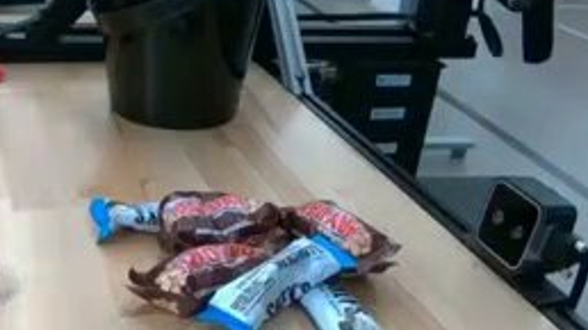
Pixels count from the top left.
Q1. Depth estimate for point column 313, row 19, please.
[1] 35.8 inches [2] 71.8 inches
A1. 1

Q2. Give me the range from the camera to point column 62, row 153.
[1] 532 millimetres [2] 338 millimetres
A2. 1

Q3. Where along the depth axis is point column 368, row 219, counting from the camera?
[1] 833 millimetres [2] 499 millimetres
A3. 2

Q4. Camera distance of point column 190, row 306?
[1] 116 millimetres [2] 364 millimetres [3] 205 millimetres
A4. 2

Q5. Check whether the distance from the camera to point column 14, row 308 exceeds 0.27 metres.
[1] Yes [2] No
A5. 1

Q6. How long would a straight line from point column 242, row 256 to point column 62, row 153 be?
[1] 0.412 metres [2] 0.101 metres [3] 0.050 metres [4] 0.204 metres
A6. 4

